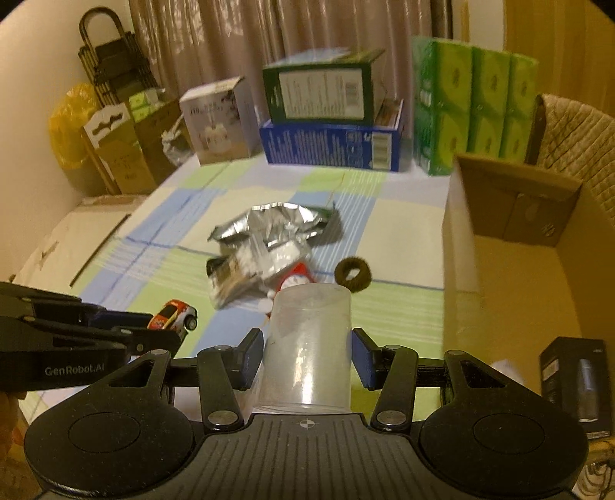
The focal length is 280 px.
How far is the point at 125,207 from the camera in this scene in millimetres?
1133

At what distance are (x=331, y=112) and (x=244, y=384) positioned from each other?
495 mm

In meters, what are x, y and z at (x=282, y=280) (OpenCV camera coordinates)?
(-0.027, 0.016, 0.327)

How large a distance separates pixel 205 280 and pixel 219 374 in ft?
1.099

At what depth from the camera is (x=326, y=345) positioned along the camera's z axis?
0.411 ft

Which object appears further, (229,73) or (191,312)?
(229,73)

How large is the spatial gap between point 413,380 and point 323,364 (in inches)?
2.07

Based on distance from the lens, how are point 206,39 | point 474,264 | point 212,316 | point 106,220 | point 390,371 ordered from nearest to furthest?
point 390,371 < point 474,264 < point 212,316 < point 106,220 < point 206,39

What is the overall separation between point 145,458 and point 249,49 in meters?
1.735

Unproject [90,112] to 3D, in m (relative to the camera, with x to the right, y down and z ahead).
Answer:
(-1.137, -0.816, 1.034)

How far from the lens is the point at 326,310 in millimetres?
138

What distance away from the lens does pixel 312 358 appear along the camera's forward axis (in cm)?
12.1

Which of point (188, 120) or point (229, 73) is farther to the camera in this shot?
point (229, 73)

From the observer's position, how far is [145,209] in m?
0.555

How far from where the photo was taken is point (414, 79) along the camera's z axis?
419 millimetres

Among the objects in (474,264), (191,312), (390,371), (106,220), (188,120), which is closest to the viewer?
(390,371)

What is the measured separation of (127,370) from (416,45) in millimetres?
566

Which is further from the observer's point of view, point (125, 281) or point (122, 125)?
point (122, 125)

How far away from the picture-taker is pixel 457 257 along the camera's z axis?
0.259 meters

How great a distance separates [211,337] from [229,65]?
163.4cm

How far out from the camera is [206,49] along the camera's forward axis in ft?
4.114

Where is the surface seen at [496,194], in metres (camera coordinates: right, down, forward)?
(0.253, -0.097, 0.315)

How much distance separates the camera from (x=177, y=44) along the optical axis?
4.120 feet
